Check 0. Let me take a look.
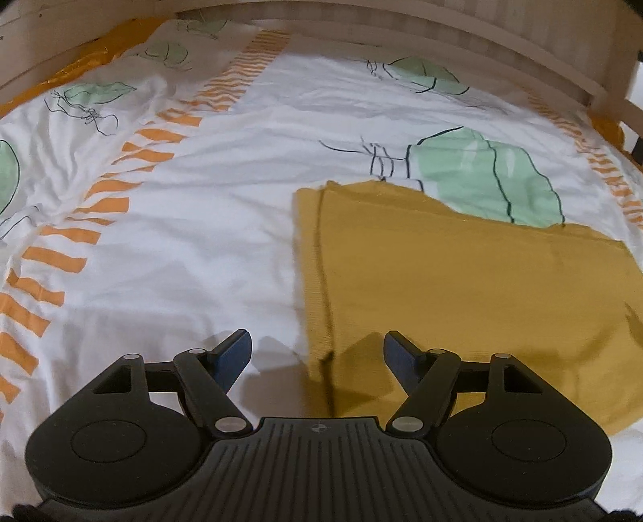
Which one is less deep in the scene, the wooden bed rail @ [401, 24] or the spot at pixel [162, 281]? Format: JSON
{"result": "spot at pixel [162, 281]"}

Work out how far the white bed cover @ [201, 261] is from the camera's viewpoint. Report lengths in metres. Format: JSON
{"result_m": 0.191}

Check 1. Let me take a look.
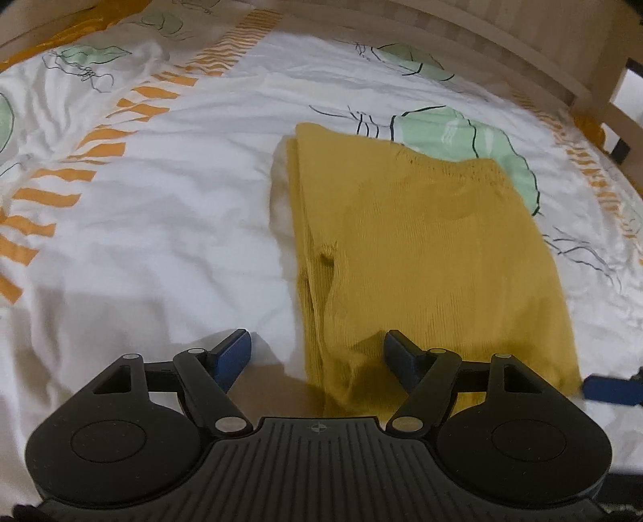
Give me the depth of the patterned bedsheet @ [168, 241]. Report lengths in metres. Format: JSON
{"result_m": 0.163}

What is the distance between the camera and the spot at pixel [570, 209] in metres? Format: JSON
{"result_m": 0.302}

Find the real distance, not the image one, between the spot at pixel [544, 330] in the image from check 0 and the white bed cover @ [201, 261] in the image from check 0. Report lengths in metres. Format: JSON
{"result_m": 0.249}

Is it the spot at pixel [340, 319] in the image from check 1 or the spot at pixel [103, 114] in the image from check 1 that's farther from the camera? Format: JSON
{"result": "spot at pixel [103, 114] in the image from check 1"}

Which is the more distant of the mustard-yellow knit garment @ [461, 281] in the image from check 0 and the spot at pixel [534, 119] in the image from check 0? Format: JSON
{"result": "spot at pixel [534, 119] in the image from check 0"}

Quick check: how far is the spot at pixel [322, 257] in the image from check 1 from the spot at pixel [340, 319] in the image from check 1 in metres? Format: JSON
{"result_m": 0.035}

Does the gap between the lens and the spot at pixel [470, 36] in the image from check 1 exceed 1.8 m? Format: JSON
{"result": false}

